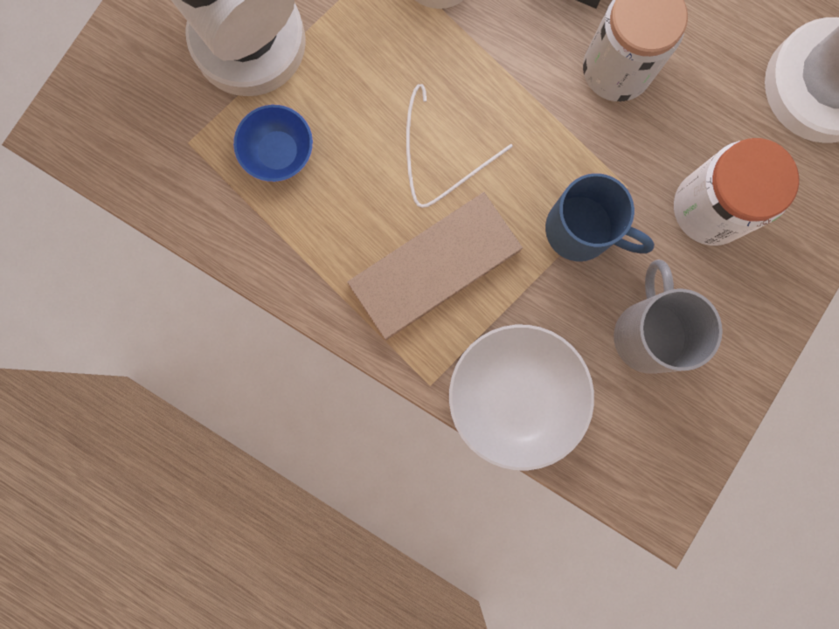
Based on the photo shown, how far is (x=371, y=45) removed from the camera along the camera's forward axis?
3.008 ft

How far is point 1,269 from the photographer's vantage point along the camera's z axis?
178.1cm

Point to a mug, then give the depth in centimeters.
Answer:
[593, 219], 89.4 centimeters

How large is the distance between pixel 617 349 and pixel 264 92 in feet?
1.589

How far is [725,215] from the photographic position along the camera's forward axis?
79.3 centimetres

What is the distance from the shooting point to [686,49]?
92.2 centimetres

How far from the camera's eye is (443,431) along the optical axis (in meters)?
1.751

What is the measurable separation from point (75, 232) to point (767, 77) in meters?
1.455

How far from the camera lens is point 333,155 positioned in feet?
2.965

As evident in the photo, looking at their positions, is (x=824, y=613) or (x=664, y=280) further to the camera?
(x=824, y=613)

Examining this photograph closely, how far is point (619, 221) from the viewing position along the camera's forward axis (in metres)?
0.857

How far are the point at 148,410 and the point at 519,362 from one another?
0.939 meters

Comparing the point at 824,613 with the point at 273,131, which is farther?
the point at 824,613

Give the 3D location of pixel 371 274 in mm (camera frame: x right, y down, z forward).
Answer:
(-51, -43, 869)

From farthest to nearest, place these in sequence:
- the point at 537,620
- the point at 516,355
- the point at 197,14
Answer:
the point at 537,620 > the point at 516,355 > the point at 197,14

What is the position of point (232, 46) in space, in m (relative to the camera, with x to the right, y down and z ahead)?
(-0.183, -0.261, 0.787)

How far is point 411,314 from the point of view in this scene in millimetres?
865

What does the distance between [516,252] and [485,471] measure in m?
0.961
